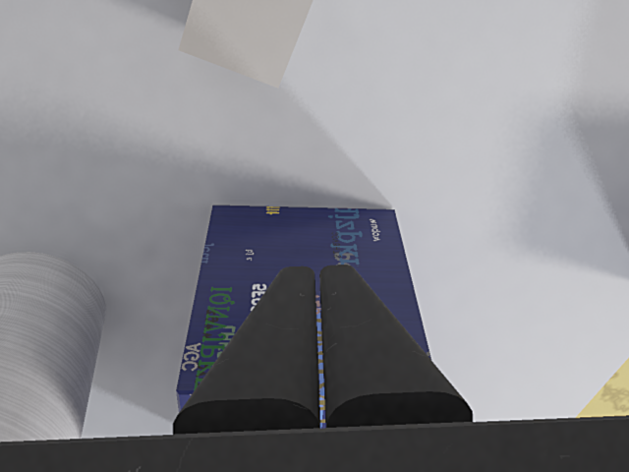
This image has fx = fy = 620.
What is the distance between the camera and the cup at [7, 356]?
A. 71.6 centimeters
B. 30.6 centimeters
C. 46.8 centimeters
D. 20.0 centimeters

D

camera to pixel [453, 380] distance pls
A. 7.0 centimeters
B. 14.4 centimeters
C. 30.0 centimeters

C

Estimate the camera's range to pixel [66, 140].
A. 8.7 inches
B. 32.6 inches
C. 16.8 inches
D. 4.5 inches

A

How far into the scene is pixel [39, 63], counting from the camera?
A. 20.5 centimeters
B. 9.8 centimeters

A

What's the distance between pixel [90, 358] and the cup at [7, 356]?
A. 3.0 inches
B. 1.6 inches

B

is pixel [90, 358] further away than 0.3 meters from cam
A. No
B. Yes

A

